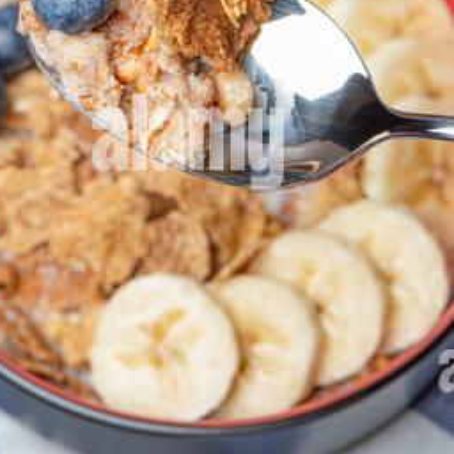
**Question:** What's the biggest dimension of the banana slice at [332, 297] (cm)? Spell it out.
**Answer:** Three centimetres

